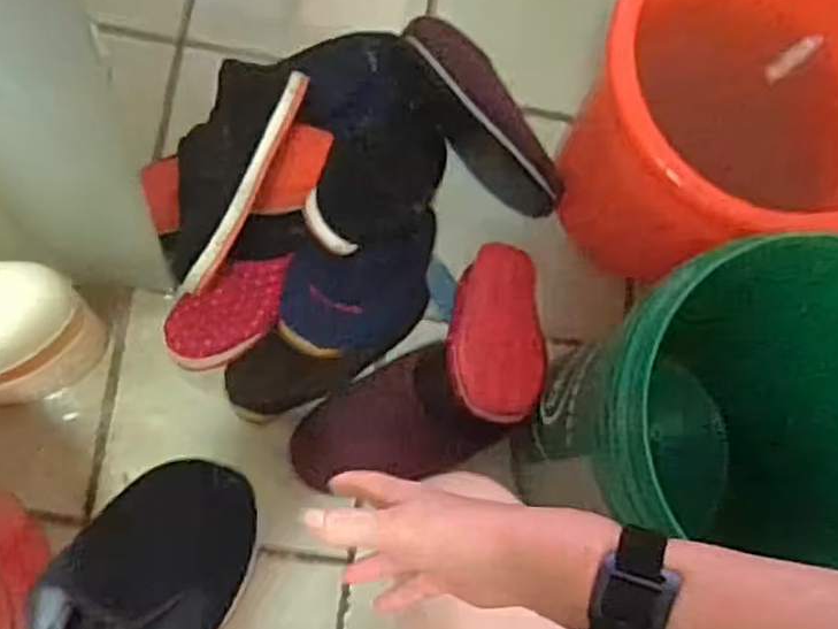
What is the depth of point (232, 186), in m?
0.82
